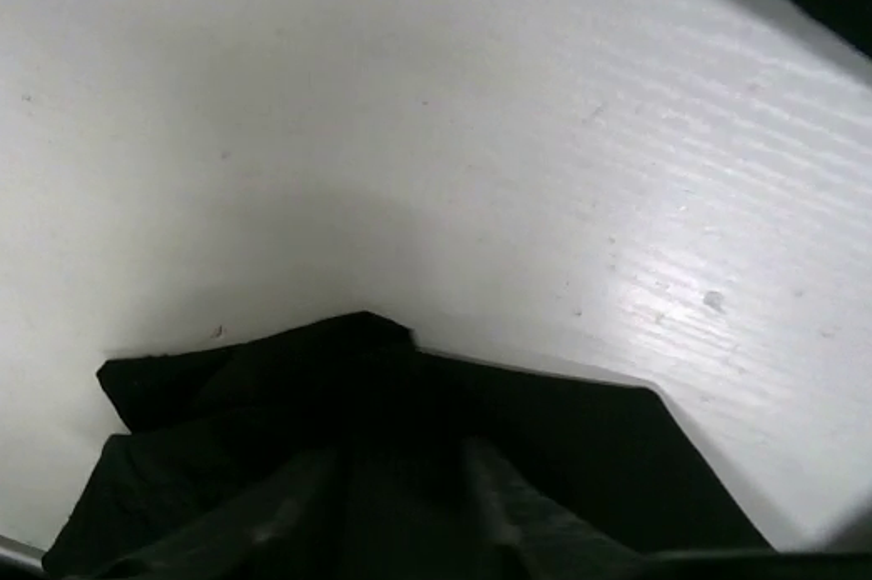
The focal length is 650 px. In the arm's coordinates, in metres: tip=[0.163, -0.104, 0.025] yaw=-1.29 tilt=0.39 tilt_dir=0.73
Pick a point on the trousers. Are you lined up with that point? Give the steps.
Trousers: at (362, 380)
Where the gripper would land: (405, 431)
Offset right in the picture: about -0.010 m
Offset up in the picture: about 0.012 m
Picture right, in the arm's axes = (cos(yaw), sin(yaw)) = (cos(-1.29), sin(-1.29)) = (0.277, -0.961)
Picture up, in the arm's axes = (-sin(yaw), cos(yaw)) = (0.961, 0.277)
Move = offset right * picture right + offset up * picture up = -0.010 * (0.277, -0.961) + 0.012 * (0.961, 0.277) = (0.009, 0.013) m
Target = tip + move = (0.163, -0.104) + (0.009, 0.013) = (0.172, -0.091) m
Length of the move = sqrt(0.009^2 + 0.013^2) = 0.016 m
Lined up (within 0.02 m)? 0.016 < 0.02, so yes
